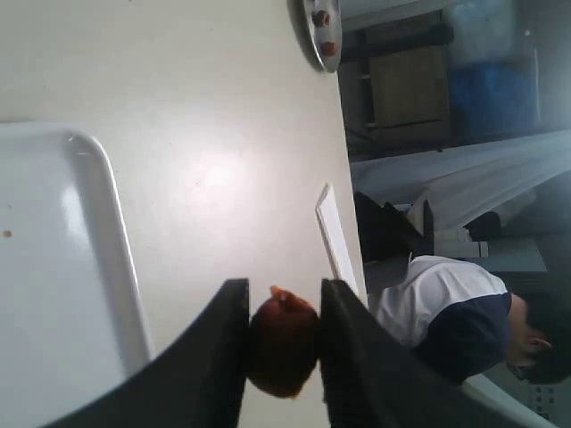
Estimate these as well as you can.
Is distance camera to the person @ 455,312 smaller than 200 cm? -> yes
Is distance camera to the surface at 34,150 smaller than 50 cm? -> yes
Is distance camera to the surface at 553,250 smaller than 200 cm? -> no
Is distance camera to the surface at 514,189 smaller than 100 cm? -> no
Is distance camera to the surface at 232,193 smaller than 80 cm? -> yes
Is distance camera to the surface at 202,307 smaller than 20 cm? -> no
